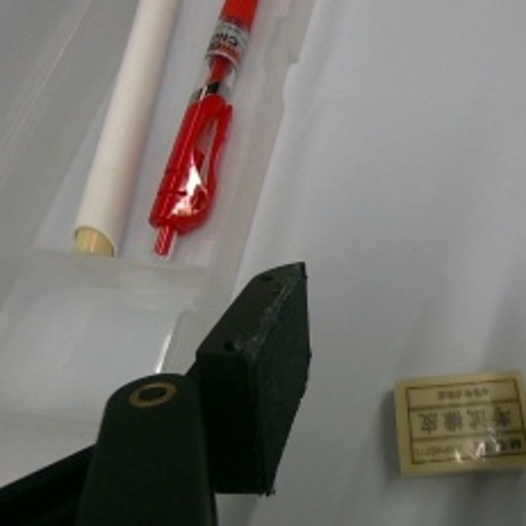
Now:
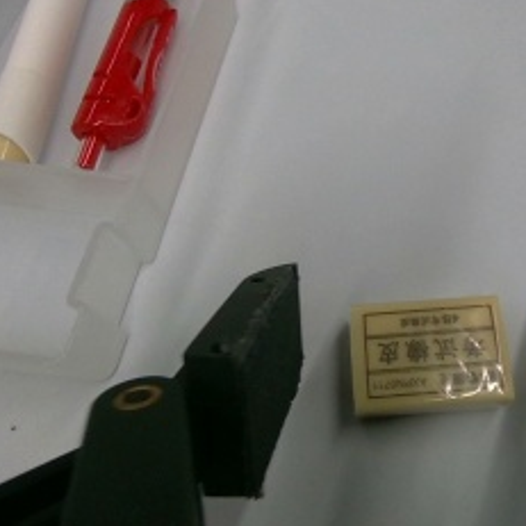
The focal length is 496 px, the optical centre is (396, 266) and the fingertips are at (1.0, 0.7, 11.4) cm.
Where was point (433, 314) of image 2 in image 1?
[466, 388]
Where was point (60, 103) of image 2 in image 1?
[134, 196]
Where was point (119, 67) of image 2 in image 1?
[186, 162]
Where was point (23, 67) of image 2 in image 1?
[107, 166]
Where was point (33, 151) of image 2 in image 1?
[116, 240]
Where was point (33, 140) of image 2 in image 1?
[115, 230]
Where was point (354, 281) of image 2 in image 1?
[394, 353]
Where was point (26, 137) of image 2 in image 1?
[111, 229]
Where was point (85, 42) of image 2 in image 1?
[154, 140]
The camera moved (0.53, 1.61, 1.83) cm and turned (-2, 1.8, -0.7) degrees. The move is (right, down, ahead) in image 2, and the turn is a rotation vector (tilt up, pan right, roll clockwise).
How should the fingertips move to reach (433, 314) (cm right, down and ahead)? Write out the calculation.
In image 1: (466, 388)
Lens distortion: small
Without the rotation = (466, 388) rotated by (2, -1.8, 0.7) degrees = (448, 370)
Parallax in y = 370 - 314 = 56 px
Pixels from centre = 370 - 266 = 104 px
Depth = (focal length * move down - pixels from centre * move ahead) / parallax = (496 * 1.61 - 104 * 1.83) / 56 = (798.56 - 190.32) / 56 = 608.24 / 56 = 10.9 cm
Right of the camera = (x - centre x) * depth / focal length = (433 - 396) * 10.9 / 496 = 0.8 cm
Down from the camera = (y - centre y) * depth / focal length = (314 - 266) * 10.9 / 496 = 1.1 cm
From the fingertips = (right, down, depth) - fingertips = (0.8, 1.1, 10.9) - (1.0, 0.7, 11.4) = (-0.2, 0.4, -0.5) cm
Between the fingers? yes
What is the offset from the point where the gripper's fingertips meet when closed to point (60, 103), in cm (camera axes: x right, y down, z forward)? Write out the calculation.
In image 1: (134, 196)
Lens distortion: small
Without the rotation = (134, 196) rotated by (2, -1.8, 0.7) degrees = (113, 173)
Parallax in y = 173 - 103 = 70 px
Pixels from centre = 173 - 266 = -93 px
Depth = (focal length * move down - pixels from centre * move ahead) / parallax = (496 * 1.61 - (-93) * 1.83) / 70 = (798.56 - (-170.19)) / 70 = 968.75 / 70 = 13.8 cm
Right of the camera ~ -9.5 cm
Down from the camera ~ -4.6 cm
From the fingertips = (right, down, depth) - fingertips = (-9.5, -4.6, 13.8) - (1.0, 0.7, 11.4) = (-10.5, -5.3, 2.4) cm
Between the fingers? no
